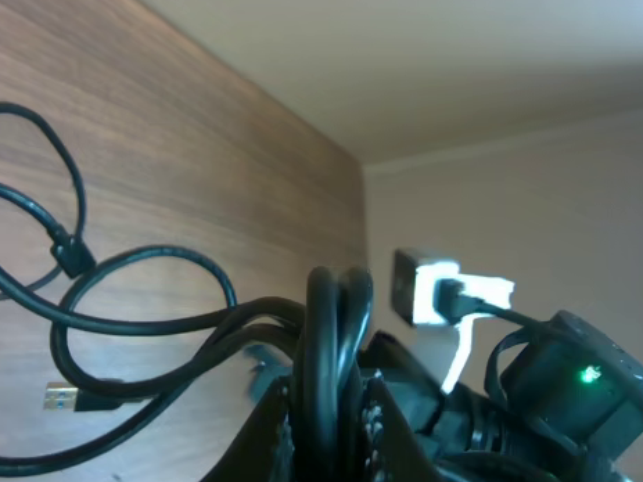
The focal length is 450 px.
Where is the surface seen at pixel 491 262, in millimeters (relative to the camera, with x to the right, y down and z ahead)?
(339, 43, 891)

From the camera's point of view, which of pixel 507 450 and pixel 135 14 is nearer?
pixel 507 450

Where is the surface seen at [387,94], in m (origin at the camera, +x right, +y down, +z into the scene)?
(0.109, -0.242, 0.743)

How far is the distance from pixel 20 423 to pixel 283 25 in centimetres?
51.2

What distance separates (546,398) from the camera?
0.251m

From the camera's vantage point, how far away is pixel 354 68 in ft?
2.205

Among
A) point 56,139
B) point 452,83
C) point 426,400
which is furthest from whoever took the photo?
point 452,83

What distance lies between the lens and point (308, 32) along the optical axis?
23.27 inches

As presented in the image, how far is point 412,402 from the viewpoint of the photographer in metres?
0.223

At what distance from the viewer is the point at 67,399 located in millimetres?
384

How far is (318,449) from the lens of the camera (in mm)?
76

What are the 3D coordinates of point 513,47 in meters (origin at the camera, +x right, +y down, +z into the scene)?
(0.277, -0.279, 0.639)

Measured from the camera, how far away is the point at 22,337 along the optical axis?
35.9cm

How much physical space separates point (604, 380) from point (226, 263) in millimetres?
446

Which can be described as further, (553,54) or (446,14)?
(553,54)

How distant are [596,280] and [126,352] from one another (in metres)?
0.781

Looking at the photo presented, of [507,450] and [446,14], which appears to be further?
[446,14]

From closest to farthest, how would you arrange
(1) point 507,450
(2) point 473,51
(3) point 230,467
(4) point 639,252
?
1. (3) point 230,467
2. (1) point 507,450
3. (2) point 473,51
4. (4) point 639,252

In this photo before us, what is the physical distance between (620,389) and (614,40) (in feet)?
1.969

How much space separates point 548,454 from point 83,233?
0.409 meters

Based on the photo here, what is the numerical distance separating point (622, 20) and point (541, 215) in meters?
0.368

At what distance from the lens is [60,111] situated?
412mm

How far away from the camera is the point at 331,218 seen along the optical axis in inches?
34.31
